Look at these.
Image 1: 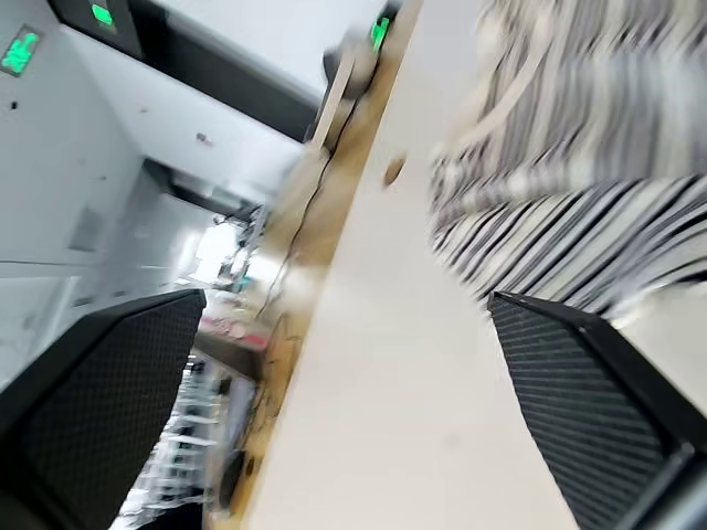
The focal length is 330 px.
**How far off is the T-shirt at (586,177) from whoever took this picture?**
0.155 meters

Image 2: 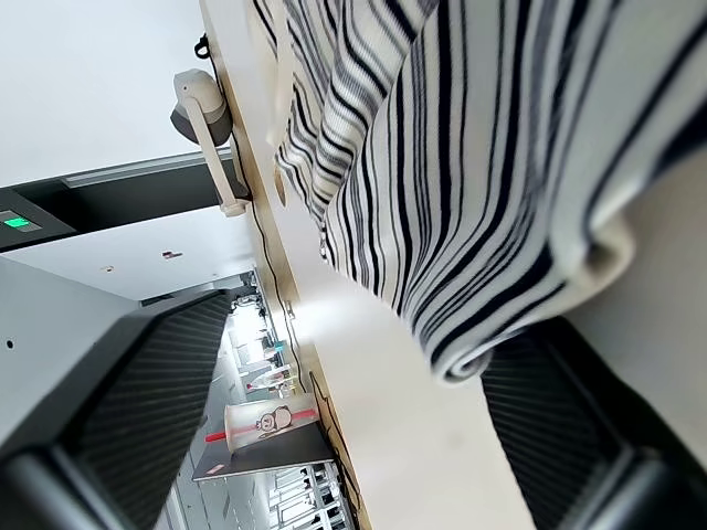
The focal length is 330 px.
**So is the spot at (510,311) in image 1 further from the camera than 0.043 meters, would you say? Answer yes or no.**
yes

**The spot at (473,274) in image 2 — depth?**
0.069 meters

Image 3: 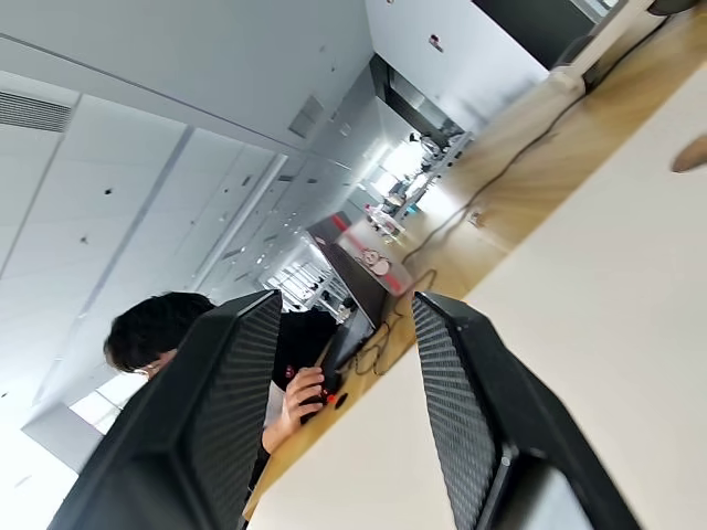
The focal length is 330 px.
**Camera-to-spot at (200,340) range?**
0.068 meters

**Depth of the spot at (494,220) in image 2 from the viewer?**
0.069 meters

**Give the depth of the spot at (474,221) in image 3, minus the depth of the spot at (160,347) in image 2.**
0.568 meters

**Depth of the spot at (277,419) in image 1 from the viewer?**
0.473 meters

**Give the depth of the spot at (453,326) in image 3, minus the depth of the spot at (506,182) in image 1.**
-0.132 meters

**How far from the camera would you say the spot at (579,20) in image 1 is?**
0.198 meters

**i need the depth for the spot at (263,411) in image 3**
0.087 meters

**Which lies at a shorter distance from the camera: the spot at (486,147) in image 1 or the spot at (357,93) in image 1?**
the spot at (486,147) in image 1

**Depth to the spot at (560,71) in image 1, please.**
0.197 meters

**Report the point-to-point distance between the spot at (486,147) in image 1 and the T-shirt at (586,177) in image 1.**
0.092 meters

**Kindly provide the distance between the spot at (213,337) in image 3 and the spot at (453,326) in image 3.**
0.050 meters

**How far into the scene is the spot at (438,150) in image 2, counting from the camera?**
0.081 meters

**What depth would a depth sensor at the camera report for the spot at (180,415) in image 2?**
0.075 meters

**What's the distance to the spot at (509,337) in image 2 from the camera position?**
0.067 meters

